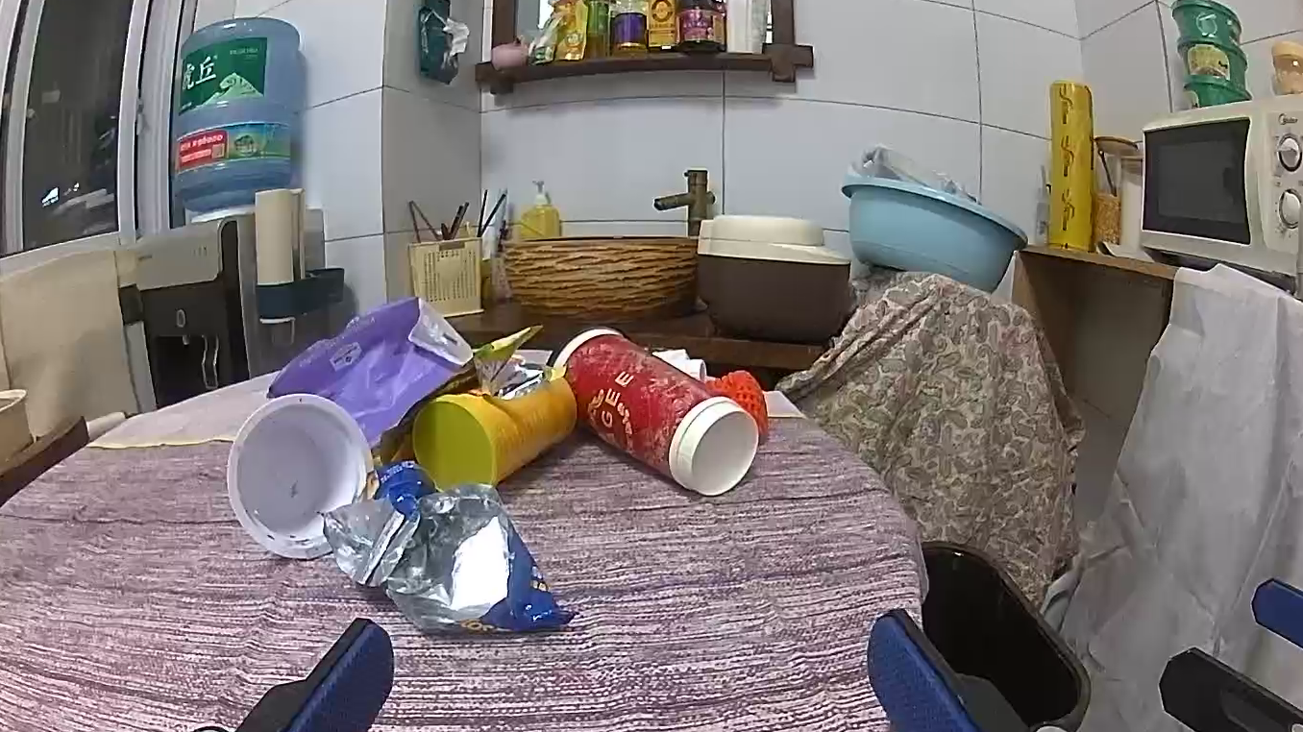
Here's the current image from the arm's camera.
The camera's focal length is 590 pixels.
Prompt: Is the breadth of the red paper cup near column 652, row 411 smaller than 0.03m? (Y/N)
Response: N.

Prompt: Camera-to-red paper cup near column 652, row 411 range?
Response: 0.388m.

